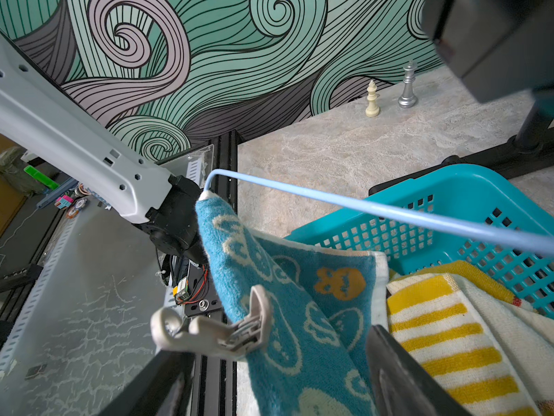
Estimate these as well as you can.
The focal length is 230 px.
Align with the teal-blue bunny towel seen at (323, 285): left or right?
Right
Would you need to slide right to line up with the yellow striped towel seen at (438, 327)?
Yep
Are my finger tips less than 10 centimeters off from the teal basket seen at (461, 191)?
Nope
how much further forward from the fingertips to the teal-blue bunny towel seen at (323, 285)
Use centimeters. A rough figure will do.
Approx. 12 centimeters
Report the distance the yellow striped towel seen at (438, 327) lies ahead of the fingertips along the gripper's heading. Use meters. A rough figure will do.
Approx. 0.06 meters
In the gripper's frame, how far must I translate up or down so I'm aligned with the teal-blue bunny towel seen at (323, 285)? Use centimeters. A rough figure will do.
9 centimeters down
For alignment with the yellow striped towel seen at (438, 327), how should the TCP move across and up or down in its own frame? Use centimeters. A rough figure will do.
13 centimeters right, 7 centimeters down
